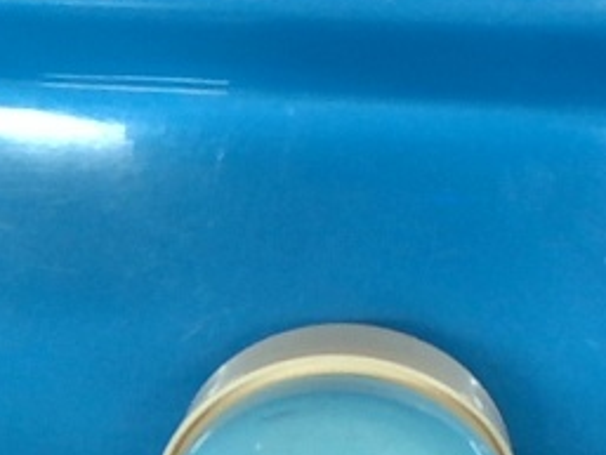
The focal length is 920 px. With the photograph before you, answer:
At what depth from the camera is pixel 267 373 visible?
14.7cm

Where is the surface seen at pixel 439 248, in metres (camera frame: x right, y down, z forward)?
(0.024, 0.004, 0.157)

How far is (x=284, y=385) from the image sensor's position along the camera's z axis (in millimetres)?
143

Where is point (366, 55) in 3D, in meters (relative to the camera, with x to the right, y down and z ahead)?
(0.010, -0.027, 0.140)

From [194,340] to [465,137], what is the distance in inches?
2.38

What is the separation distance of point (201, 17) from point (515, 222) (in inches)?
2.46

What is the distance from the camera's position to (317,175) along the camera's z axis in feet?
0.527

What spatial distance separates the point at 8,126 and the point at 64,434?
0.189 ft

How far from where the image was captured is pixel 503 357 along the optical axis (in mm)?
157

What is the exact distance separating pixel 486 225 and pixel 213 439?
0.058 meters

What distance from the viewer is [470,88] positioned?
14.7 cm

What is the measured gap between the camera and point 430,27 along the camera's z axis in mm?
127

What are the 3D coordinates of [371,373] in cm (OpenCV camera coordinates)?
(1.1, 2.2, 14.1)

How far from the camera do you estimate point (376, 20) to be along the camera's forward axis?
0.128 meters

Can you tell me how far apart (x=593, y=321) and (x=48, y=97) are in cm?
10.4

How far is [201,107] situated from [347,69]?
3.0 cm

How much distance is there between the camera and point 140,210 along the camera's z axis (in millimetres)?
168

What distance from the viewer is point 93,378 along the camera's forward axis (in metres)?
0.173
